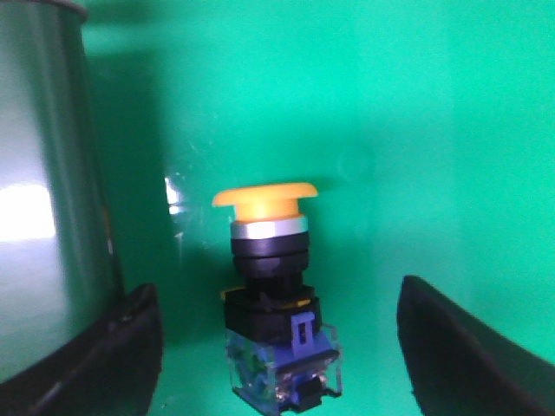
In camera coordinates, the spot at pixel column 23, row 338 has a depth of 10 centimetres.
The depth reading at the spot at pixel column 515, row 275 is 20 centimetres.
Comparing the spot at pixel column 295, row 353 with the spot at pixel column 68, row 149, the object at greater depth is the spot at pixel column 295, row 353.
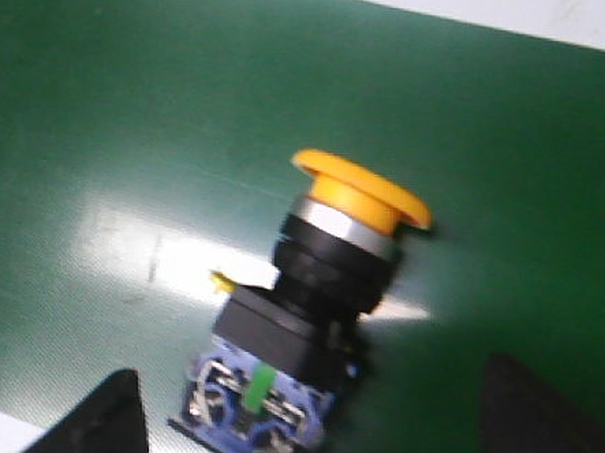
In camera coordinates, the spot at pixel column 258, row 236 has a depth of 20 centimetres.
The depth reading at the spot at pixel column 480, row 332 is 18 centimetres.
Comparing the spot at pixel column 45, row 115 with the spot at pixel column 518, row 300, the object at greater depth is the spot at pixel column 45, row 115.
